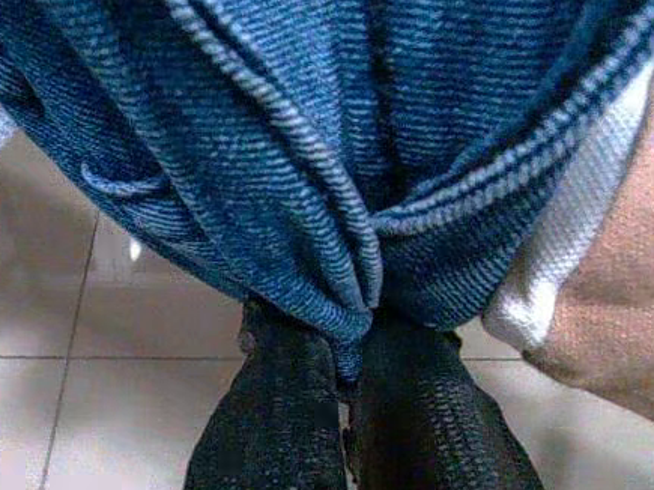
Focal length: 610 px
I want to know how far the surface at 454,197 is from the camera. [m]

0.067 m

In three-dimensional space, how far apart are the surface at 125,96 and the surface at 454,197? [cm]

3.7 cm

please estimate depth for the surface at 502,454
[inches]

2.5 in

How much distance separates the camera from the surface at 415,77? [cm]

6.8 cm

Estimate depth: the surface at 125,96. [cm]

6.0 cm

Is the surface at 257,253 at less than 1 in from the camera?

nope

